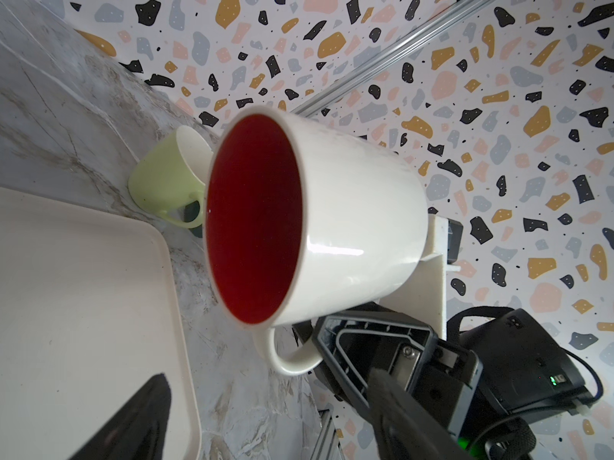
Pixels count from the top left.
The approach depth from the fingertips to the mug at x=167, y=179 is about 24.5 cm.
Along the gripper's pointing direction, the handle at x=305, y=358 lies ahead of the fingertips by 3.3 cm.
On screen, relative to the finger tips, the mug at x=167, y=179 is higher.
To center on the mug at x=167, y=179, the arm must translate left.
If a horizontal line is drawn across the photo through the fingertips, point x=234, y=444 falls below it.
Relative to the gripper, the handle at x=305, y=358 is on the right.
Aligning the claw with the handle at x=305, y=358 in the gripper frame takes 1.8 cm to the right and 2.6 cm down.
